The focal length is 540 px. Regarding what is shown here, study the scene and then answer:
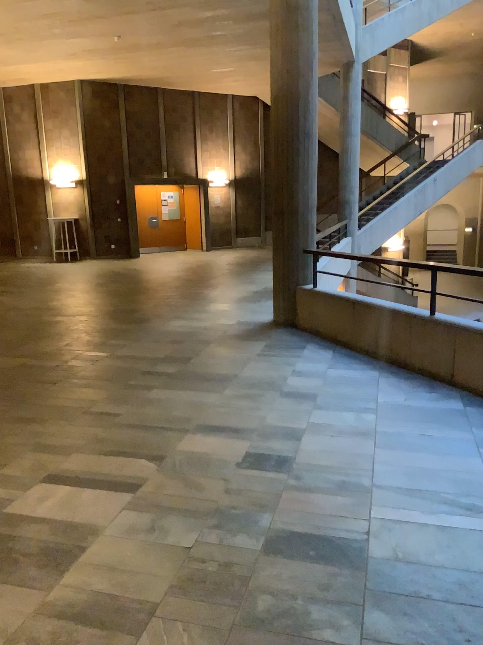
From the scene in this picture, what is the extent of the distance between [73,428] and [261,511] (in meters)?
1.65

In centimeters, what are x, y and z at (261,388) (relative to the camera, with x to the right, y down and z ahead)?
(17, 60, 441)

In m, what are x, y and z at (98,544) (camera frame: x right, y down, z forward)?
(-0.64, 1.03, 2.41)

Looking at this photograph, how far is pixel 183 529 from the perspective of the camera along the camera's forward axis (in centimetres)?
251

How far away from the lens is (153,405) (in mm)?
4070

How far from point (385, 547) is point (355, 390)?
1.99 meters

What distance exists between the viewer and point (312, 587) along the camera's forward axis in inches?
83.0

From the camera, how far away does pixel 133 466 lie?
3.13 metres

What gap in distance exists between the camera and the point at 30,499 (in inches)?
110

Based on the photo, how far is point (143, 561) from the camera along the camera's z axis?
2.28 metres

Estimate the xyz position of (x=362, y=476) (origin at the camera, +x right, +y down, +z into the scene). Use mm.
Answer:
(667, 879, 2930)

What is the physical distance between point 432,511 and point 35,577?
1.82 m

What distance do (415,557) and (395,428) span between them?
132cm

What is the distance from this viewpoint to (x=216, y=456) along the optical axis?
3.25 m

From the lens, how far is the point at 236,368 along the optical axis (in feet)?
16.2

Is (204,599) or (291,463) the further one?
(291,463)

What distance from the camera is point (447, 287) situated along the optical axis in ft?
15.0

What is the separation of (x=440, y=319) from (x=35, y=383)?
3462mm

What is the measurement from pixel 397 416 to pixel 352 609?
1.91 m
